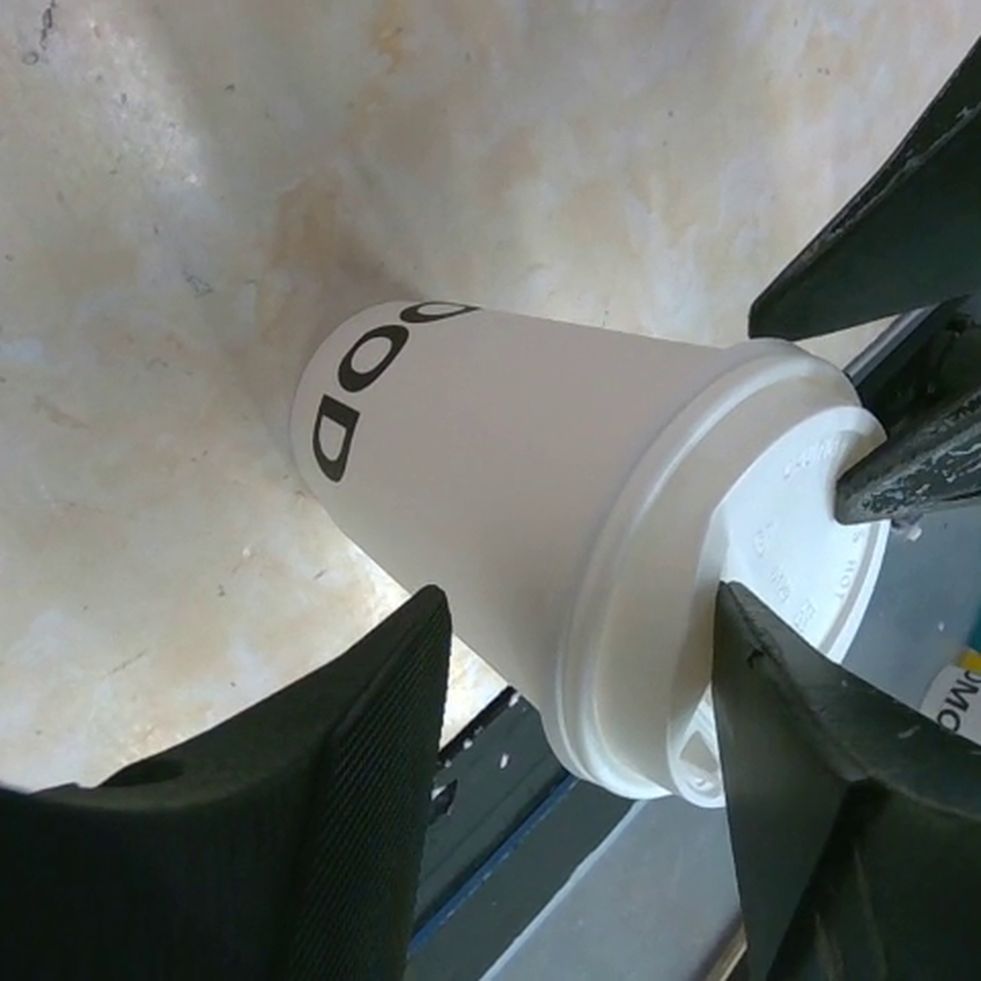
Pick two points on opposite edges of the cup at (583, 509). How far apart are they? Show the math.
Actual size: about 7.8 cm
Opposite edges: (555, 754), (605, 330)
Apparent size = sqrt((605 - 555)^2 + (754 - 330)^2) = 427 px
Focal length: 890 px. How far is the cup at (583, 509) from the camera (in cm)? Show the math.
Depth = focal length * actual size / apparent size = 890 * 7.8 / 427 = 16.3 cm
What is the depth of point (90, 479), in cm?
18.6
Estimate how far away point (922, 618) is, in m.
0.632
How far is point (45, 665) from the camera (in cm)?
19.3
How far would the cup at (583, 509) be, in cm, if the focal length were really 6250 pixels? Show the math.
Depth = focal length * actual size / apparent size = 6250 * 7.8 / 427 = 114.2 cm
